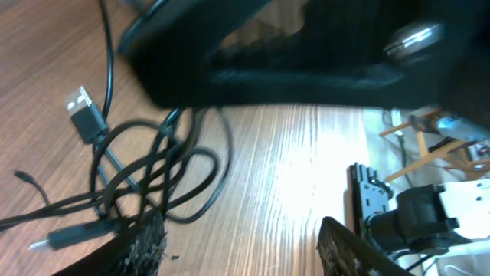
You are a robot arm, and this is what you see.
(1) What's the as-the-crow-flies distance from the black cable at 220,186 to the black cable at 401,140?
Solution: The black cable at 401,140 lies at a distance from the black cable at 220,186 of about 215.8 centimeters.
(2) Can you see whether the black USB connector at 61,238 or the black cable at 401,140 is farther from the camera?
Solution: Between the black USB connector at 61,238 and the black cable at 401,140, the object deeper in the scene is the black cable.
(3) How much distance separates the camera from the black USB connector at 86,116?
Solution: Judging by eye, the black USB connector at 86,116 is 12.7 centimeters from the camera.
